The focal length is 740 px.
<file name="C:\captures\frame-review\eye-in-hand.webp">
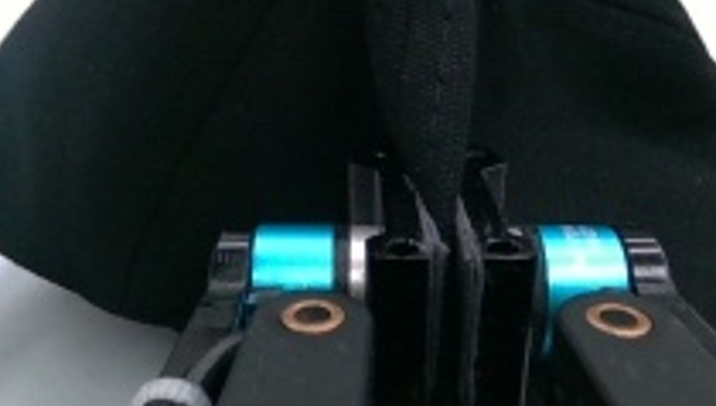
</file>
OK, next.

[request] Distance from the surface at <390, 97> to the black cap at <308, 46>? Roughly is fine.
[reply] Approx. 2 cm
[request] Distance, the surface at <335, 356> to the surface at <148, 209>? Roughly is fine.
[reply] Approx. 7 cm
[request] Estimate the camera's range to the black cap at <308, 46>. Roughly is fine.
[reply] Approx. 11 cm
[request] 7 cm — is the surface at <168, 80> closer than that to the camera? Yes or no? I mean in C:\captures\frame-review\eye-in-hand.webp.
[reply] No
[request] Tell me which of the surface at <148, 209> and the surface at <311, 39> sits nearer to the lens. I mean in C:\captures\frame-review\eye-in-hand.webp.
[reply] The surface at <311, 39>
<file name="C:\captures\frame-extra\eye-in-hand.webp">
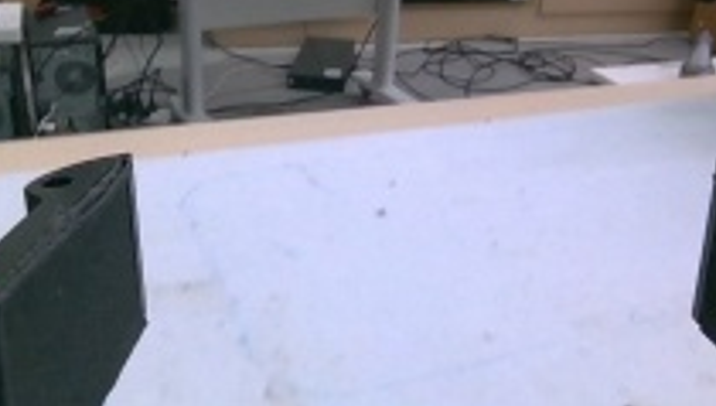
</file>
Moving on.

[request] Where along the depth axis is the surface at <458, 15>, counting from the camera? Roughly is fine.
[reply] Approx. 288 cm
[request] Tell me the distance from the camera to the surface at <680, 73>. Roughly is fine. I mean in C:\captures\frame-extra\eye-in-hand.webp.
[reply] Approx. 245 cm
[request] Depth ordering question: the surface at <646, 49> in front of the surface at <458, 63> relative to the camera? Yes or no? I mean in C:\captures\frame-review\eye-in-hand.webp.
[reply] No
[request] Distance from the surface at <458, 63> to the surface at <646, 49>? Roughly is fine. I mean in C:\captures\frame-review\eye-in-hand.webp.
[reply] Approx. 6 cm
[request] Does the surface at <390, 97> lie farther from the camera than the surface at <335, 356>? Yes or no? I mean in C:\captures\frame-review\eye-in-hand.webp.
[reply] Yes
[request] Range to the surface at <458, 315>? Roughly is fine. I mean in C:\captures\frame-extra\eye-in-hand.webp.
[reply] Approx. 30 cm
